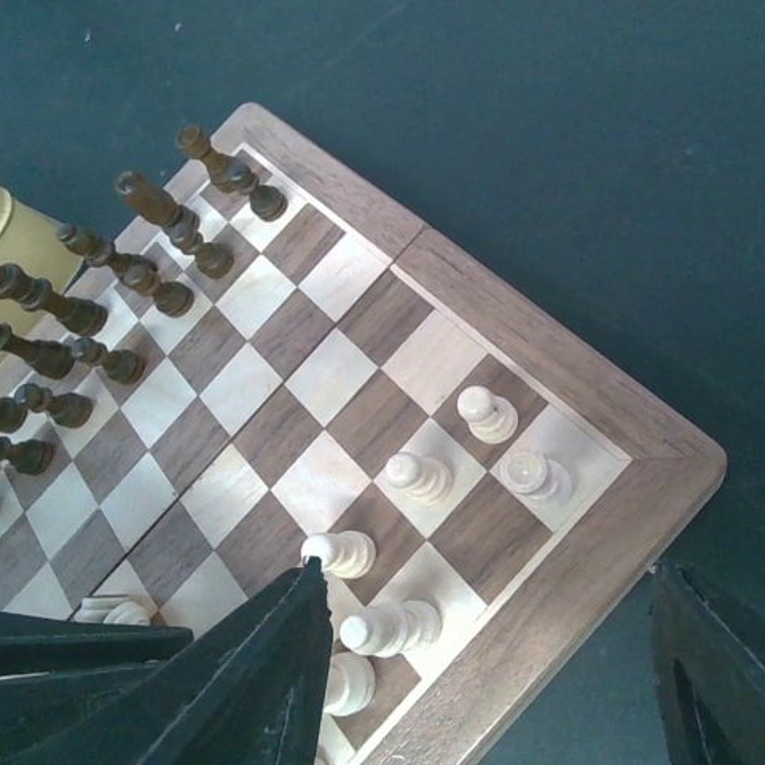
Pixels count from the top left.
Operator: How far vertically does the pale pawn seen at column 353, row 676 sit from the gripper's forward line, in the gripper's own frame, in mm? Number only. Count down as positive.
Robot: 91
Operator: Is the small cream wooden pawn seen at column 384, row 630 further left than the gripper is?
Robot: yes
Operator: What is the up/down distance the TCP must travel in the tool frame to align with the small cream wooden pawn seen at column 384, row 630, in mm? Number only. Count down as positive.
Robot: 61
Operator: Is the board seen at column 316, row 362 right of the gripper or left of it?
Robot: left
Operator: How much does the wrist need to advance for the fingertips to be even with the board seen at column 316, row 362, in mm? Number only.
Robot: 151
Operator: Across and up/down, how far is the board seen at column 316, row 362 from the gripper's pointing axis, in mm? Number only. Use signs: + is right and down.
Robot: -66, 27
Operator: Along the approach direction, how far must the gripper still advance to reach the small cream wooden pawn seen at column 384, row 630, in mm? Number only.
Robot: 50
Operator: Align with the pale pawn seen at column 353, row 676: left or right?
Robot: left
